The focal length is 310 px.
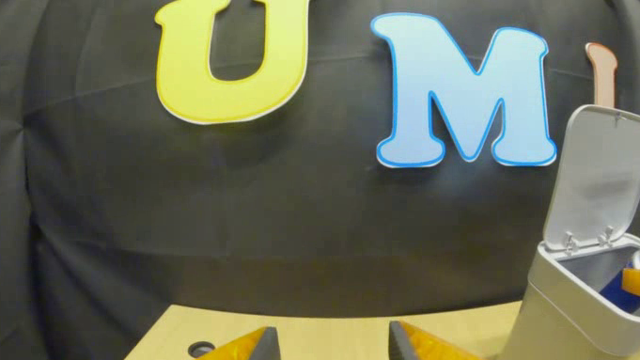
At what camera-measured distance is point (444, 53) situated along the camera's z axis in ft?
1.468

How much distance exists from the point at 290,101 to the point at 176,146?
23.1cm

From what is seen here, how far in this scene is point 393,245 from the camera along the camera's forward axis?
21.34 inches

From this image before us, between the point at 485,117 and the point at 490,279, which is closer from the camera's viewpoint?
the point at 485,117

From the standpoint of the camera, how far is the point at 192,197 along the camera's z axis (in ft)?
1.740

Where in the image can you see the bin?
(576, 315)

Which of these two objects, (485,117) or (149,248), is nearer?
(485,117)

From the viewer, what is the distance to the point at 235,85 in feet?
1.588

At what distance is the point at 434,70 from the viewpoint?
0.457m

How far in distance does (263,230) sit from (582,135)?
1.733ft

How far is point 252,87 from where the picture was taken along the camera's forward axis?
485 millimetres

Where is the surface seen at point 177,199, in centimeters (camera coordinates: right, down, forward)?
(-27.5, 4.0, 53.2)

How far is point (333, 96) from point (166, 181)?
356mm

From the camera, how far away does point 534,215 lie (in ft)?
1.562

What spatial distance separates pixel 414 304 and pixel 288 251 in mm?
303

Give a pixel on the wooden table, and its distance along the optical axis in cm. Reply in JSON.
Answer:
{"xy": [332, 348], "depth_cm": 49.9}

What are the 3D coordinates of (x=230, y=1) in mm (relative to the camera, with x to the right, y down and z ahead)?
(-171, -387, 460)

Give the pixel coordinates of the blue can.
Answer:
[619,294]

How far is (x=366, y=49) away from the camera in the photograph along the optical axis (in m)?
0.477
